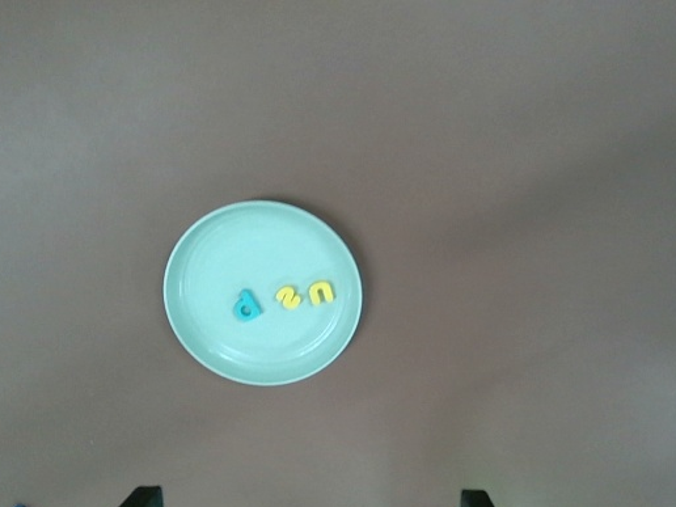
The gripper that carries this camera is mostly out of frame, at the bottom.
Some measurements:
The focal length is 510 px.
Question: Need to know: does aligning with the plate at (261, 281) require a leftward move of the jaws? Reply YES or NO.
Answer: YES

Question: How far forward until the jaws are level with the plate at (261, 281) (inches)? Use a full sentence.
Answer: Moving straight along its axis, the tool tip reaches the level of the plate at (261, 281) after 14.6 in.

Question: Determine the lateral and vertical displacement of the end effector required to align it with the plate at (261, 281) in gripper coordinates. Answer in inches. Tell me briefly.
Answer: The gripper should go 3.1 in left and 2.1 in up.

